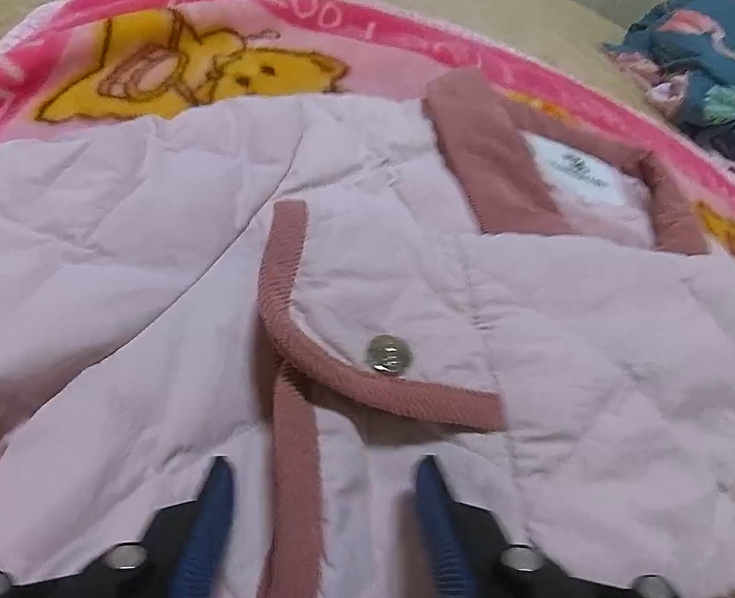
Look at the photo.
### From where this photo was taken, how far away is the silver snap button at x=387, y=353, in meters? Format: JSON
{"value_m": 0.141}

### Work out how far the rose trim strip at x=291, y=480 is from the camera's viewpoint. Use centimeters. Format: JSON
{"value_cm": 11.1}

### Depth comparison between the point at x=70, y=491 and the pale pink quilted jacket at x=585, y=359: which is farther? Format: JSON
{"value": "pale pink quilted jacket at x=585, y=359"}

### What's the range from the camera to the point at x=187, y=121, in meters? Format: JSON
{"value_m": 0.213}

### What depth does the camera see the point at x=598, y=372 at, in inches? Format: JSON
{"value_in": 6.0}

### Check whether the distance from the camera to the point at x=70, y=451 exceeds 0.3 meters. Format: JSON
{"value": false}

